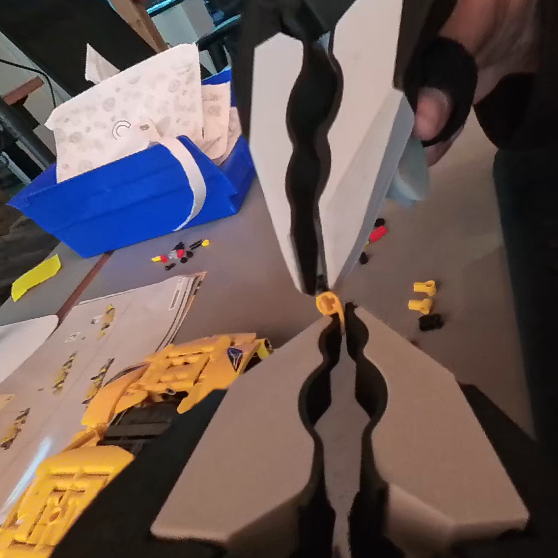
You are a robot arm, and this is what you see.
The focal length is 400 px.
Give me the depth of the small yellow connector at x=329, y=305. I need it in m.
0.131 m
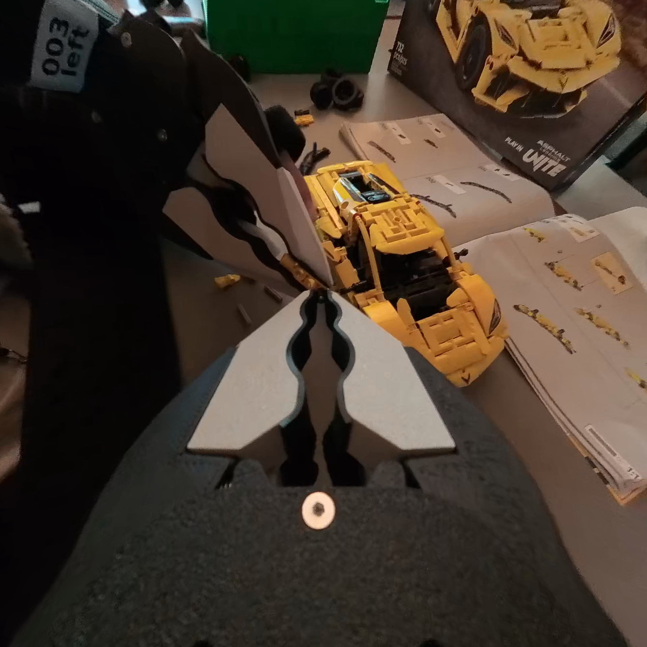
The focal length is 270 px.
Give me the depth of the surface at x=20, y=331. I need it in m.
0.223 m
